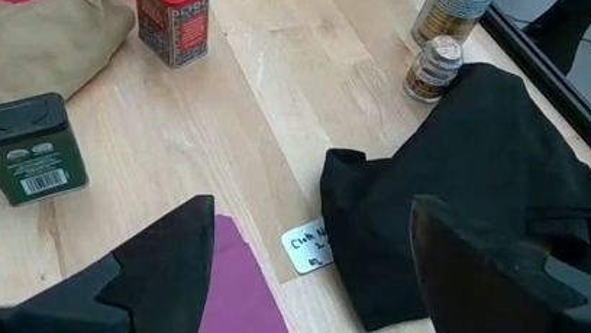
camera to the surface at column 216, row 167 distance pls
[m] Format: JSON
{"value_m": 0.392}
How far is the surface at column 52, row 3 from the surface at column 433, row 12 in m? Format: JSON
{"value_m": 0.371}
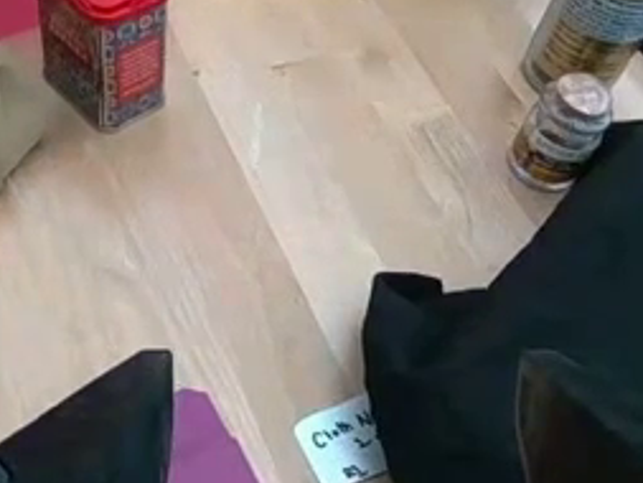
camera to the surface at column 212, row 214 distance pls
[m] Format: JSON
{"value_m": 0.425}
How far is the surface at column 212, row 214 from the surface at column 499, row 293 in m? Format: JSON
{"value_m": 0.151}
